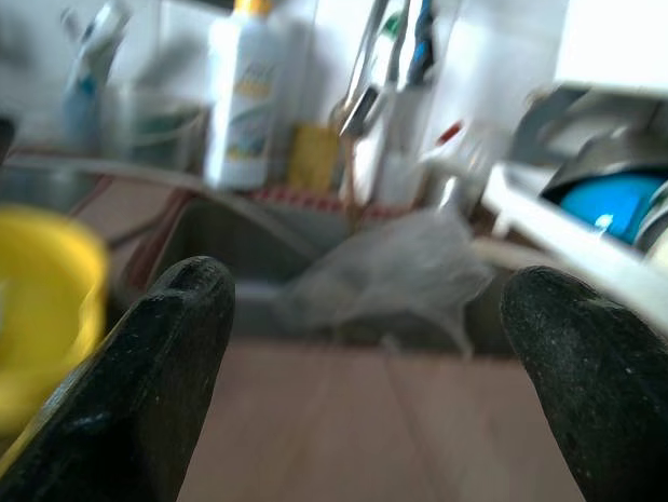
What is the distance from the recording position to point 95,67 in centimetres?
49.0

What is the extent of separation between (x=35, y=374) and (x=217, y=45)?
1.483 ft

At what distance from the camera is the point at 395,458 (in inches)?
8.36

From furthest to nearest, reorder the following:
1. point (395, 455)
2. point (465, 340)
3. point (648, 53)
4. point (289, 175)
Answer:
point (289, 175), point (465, 340), point (648, 53), point (395, 455)

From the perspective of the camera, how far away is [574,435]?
0.246ft

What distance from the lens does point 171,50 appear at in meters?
0.549

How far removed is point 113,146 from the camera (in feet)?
1.594

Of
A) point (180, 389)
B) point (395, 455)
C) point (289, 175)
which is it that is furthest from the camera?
point (289, 175)

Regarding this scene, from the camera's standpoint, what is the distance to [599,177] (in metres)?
0.546

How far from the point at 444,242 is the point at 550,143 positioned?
298mm

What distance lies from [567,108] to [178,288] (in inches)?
26.01

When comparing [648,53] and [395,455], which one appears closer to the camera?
[395,455]

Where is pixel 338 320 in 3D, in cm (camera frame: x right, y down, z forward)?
(0.5, 7.6, 48.1)

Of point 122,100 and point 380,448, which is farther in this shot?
point 122,100

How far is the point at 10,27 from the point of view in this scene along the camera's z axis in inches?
20.23

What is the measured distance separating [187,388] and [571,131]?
2.364 ft

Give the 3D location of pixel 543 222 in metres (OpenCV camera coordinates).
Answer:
(0.236, -0.032, 0.482)

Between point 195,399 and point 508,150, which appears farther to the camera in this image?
point 508,150

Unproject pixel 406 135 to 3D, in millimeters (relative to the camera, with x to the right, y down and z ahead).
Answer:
(102, -163, 609)

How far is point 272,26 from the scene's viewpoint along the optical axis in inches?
19.53

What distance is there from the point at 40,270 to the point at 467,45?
59.3cm

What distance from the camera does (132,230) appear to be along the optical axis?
378mm
